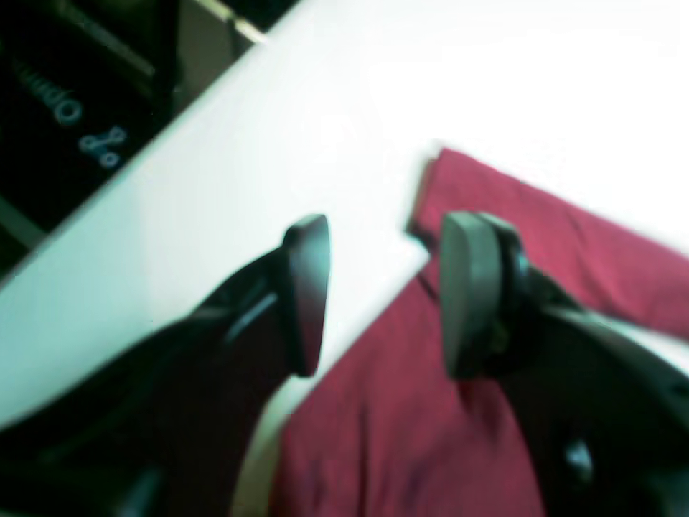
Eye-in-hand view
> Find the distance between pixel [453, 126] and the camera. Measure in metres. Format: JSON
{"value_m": 0.234}
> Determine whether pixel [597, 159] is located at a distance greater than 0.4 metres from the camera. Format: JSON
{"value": false}
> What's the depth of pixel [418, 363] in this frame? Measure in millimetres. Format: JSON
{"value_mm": 198}
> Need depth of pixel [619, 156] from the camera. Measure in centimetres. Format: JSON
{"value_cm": 22.9}
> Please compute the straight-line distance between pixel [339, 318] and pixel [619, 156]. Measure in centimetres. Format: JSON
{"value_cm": 20.2}
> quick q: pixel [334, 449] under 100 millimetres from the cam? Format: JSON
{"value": false}
